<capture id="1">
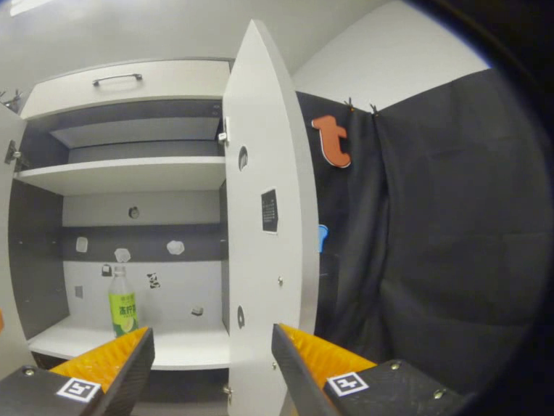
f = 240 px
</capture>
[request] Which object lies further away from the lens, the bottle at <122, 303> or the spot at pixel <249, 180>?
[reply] the bottle at <122, 303>
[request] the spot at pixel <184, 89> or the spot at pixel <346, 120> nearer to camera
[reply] the spot at pixel <184, 89>
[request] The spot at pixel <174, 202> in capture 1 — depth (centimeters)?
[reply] approximately 61.2 cm
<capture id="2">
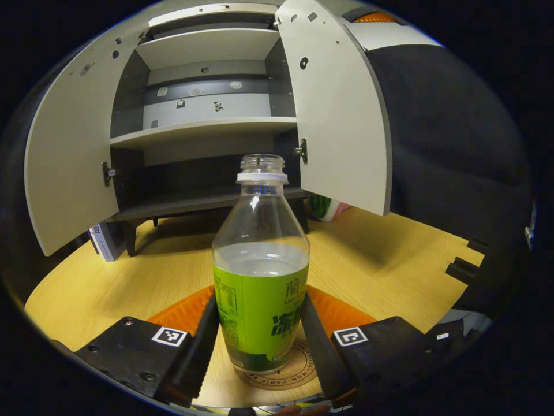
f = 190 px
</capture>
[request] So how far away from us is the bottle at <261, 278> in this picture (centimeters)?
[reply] approximately 8.6 cm
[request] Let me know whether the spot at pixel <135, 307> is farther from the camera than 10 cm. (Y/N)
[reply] Y
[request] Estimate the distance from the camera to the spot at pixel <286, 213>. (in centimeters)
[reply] approximately 10.6 cm
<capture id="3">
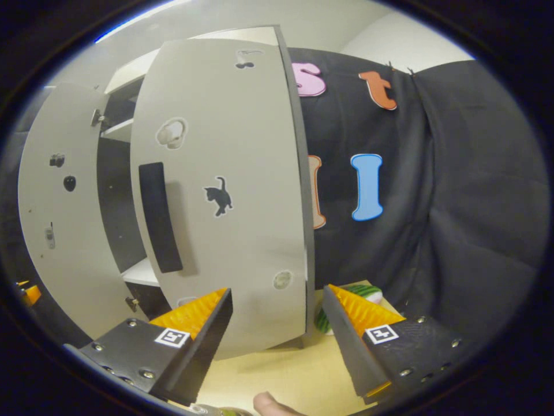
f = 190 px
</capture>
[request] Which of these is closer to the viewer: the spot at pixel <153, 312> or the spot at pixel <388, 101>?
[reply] the spot at pixel <153, 312>
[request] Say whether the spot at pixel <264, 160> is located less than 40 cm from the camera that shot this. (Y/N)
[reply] Y
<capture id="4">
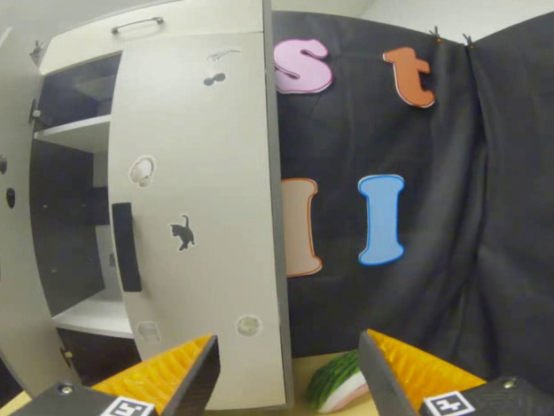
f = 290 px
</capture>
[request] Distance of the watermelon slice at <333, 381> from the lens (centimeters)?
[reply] approximately 53.2 cm
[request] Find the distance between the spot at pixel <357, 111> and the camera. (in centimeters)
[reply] approximately 80.8 cm
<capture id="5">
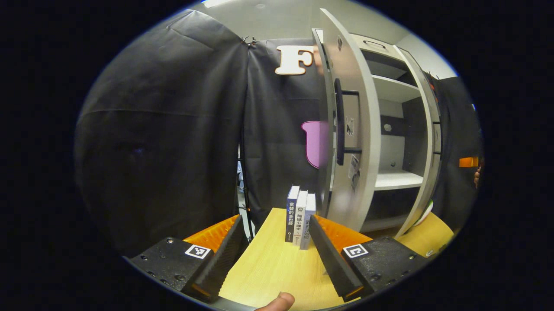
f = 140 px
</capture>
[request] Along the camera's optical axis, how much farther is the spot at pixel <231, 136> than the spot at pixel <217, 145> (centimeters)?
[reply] approximately 9.0 cm
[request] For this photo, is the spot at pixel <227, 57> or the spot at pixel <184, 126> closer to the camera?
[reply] the spot at pixel <184, 126>
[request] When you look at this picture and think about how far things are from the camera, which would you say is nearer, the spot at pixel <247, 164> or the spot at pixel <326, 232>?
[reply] the spot at pixel <326, 232>
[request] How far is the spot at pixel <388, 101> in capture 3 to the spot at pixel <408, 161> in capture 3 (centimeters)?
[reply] approximately 35.1 cm
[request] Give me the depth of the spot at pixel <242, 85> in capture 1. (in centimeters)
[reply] approximately 29.0 cm
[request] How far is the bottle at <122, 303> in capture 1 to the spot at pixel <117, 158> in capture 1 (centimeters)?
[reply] approximately 47.9 cm
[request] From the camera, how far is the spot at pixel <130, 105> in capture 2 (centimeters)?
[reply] approximately 33.5 cm
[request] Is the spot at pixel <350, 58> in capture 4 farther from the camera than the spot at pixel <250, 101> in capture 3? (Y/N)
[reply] Y
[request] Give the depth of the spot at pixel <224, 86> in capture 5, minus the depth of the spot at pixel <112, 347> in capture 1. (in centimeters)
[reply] 42.9 cm
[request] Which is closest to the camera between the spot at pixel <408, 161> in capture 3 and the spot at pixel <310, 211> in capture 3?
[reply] the spot at pixel <310, 211> in capture 3
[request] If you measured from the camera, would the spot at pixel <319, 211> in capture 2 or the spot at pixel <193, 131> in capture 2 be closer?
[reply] the spot at pixel <193, 131> in capture 2
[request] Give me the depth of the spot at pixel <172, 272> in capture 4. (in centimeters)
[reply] approximately 39.7 cm
